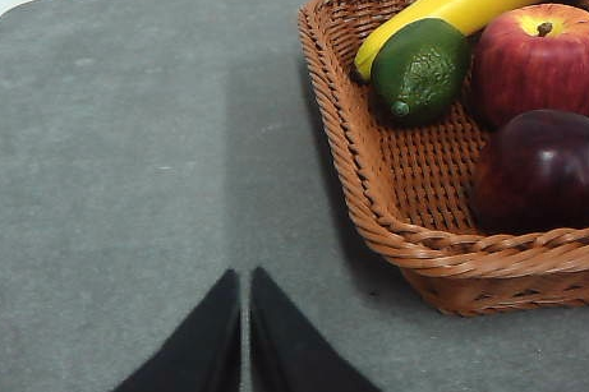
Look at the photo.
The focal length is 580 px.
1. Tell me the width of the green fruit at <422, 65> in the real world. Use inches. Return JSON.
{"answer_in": 2.1}
